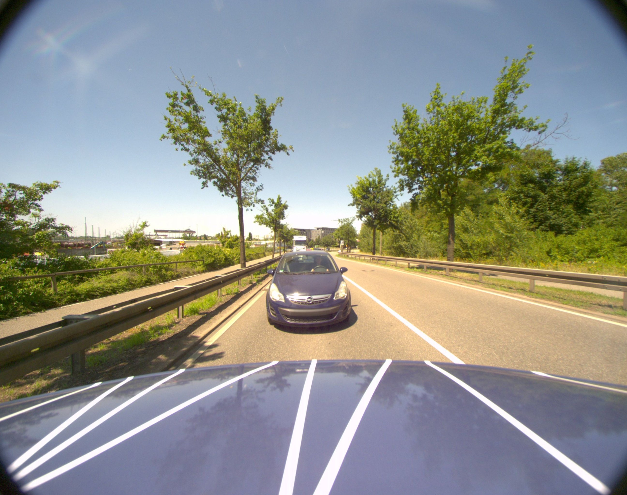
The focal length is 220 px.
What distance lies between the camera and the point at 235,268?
1704 centimetres

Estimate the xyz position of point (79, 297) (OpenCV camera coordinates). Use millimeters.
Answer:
(-6481, 1301, 6077)

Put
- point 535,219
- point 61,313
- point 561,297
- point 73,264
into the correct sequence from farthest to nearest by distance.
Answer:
point 535,219 > point 73,264 > point 561,297 > point 61,313

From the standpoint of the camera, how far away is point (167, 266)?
9.77 metres

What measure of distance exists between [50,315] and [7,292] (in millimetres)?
1152

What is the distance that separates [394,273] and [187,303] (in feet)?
37.5

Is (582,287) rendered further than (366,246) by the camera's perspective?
No

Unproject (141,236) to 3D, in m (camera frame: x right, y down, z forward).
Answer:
(-12.34, -0.98, 15.72)

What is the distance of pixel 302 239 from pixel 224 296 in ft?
116

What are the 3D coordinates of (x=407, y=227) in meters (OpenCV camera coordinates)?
(11.73, -2.88, 27.88)

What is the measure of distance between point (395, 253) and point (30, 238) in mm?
31150

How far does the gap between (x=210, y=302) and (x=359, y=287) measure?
18.5 ft

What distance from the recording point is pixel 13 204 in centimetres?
672

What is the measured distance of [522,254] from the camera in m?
14.7

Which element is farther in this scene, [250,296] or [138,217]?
[138,217]

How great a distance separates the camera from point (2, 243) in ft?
20.0

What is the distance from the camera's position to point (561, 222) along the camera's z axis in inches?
785

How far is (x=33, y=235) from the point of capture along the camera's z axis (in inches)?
281

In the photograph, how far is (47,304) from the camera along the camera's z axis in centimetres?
534

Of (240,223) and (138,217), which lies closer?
(240,223)

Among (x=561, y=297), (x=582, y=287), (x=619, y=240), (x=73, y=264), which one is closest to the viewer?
(x=582, y=287)

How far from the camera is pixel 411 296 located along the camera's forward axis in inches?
277

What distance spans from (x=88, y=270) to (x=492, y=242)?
22.8m
